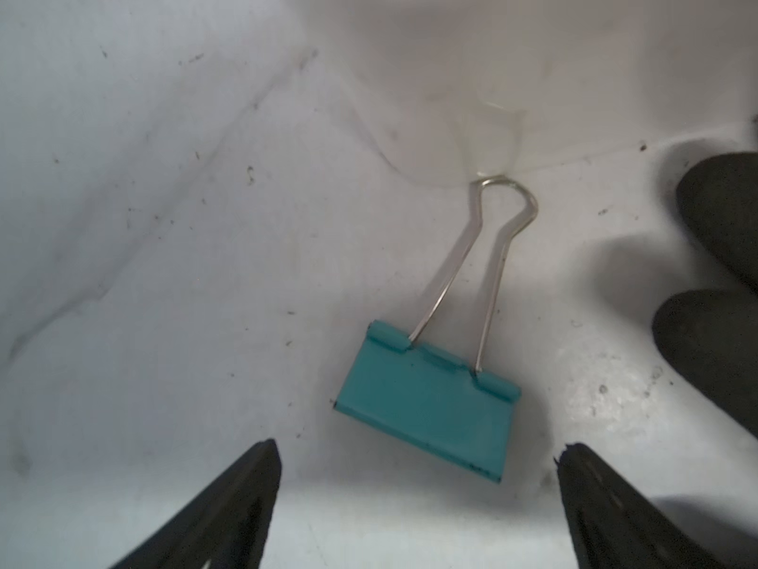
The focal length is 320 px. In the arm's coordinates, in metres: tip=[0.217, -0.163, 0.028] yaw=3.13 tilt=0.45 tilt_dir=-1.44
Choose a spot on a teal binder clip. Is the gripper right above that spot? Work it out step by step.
Teal binder clip: pixel (429, 398)
Spot straight below the gripper: (427, 437)
Offset right in the picture ≈ 0.002 m
Offset up in the picture ≈ 0.017 m
Picture right, in the arm's axes = (cos(yaw), sin(yaw)) = (cos(3.13), sin(3.13)) = (-1.000, 0.012)
Picture up, in the arm's axes = (-sin(yaw), cos(yaw)) = (-0.012, -1.000)
Move = offset right × picture right + offset up × picture up = 0.002 × (-1.000, 0.012) + 0.017 × (-0.012, -1.000) = (-0.002, -0.017) m
Goal = tip + move = (0.217, -0.163) + (-0.002, -0.017) = (0.215, -0.180) m
Length of the move = √((-0.002)² + (-0.017)²) = 0.017 m
Lined up (within 0.02 m)? 0.017 < 0.02, so yes
